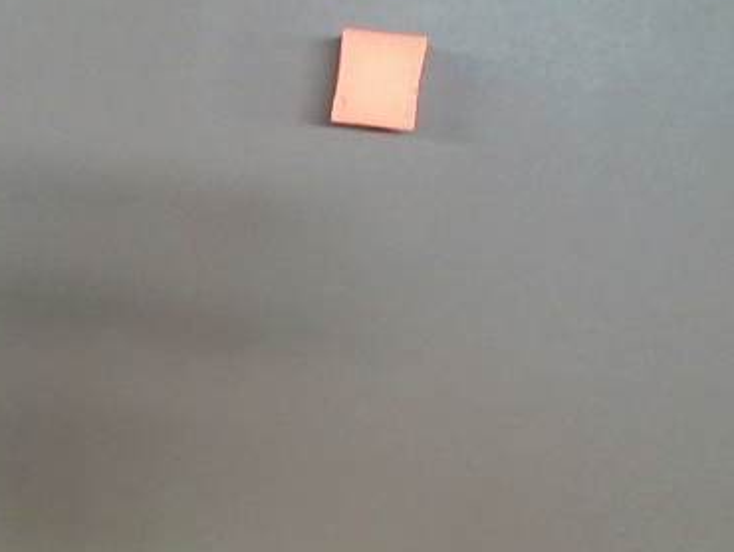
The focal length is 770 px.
Give the 3D distance separating the spot at [149, 457] and the spot at [312, 529]. Report lengths in metres. Answer in a sentence.
As the crow flies, the spot at [149, 457] to the spot at [312, 529] is 0.165 m.
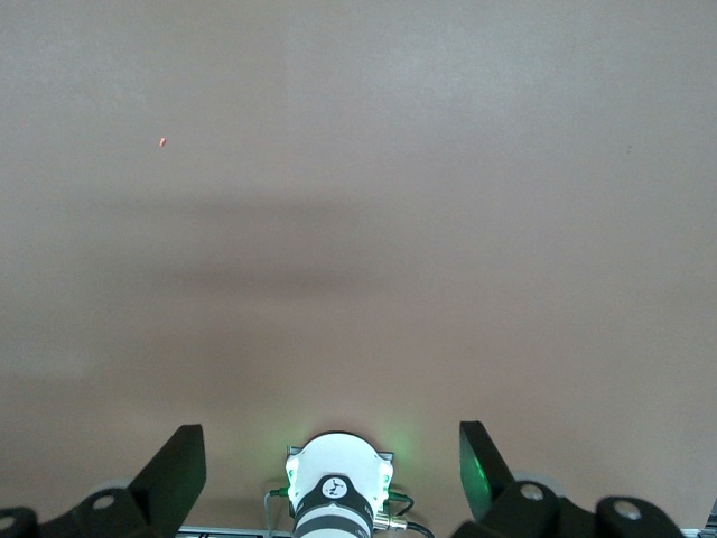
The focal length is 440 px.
Give the 3D distance separating the spot at [558, 68] and the spot at [361, 137]. Report lengths in metres. Answer in a sentence.
As the crow flies, the spot at [558, 68] to the spot at [361, 137] is 0.274 m.
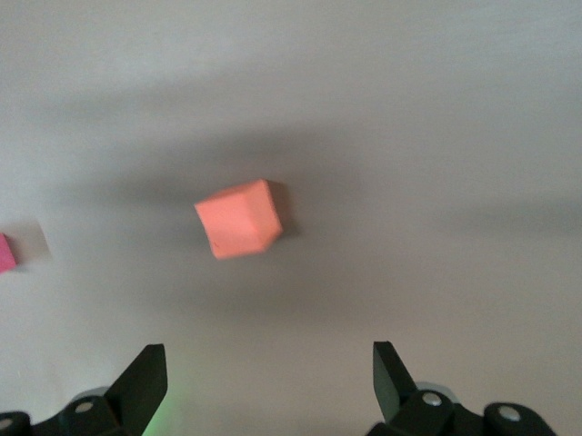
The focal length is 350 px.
Give the 3D distance separating the spot at [480, 308] and the spot at [39, 139]. Report lengths in metres. Answer in a sentence.
As the crow flies, the spot at [480, 308] to the spot at [39, 139] is 0.601 m.
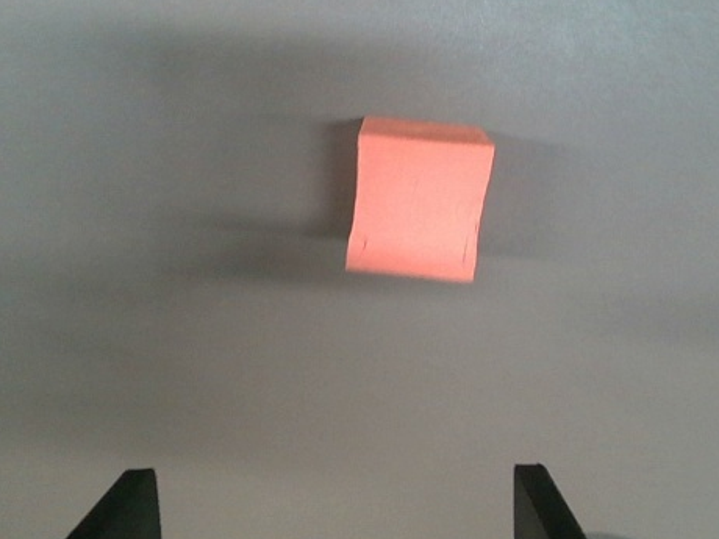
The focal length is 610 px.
Give the 3D distance separating the spot at [288, 375] and the spot at [163, 333]. Report lengths in metres. Answer in a sentence.
As the crow flies, the spot at [288, 375] to the spot at [163, 333] is 0.081 m.
